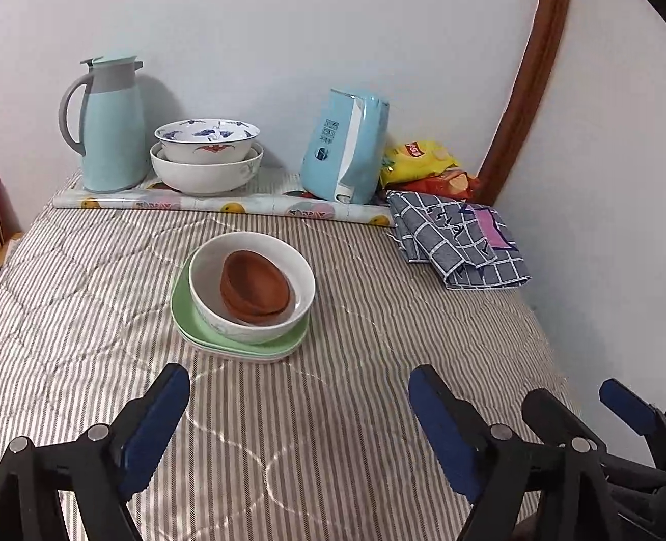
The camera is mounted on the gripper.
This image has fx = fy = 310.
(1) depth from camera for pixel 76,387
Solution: 8.4 in
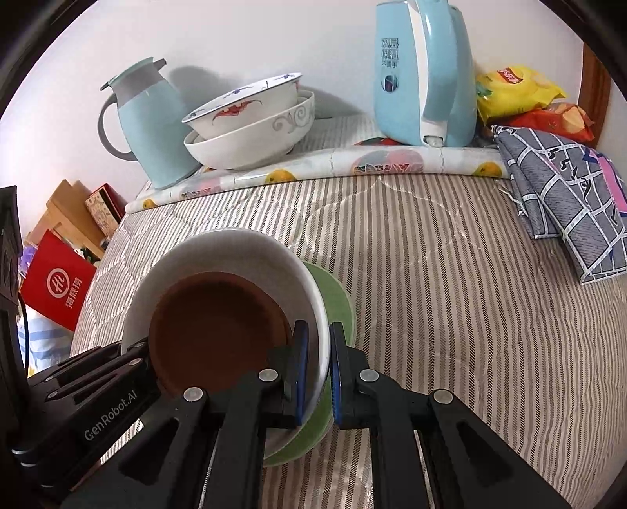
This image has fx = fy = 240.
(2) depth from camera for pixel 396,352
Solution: 6.2 in
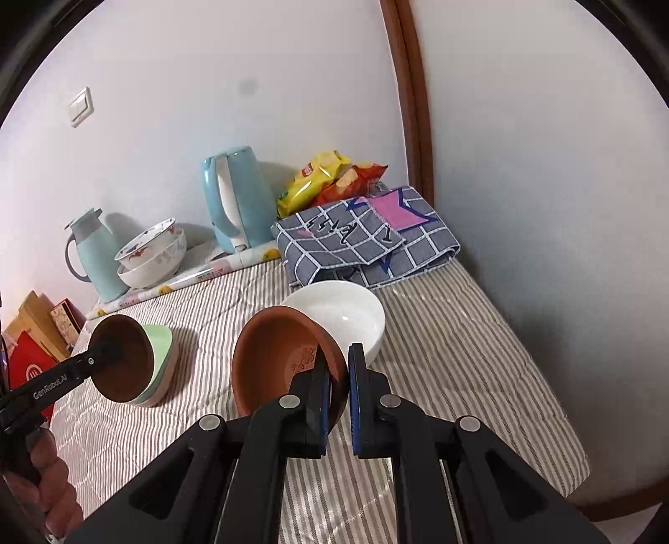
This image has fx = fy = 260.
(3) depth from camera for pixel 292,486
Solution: 7.4 in
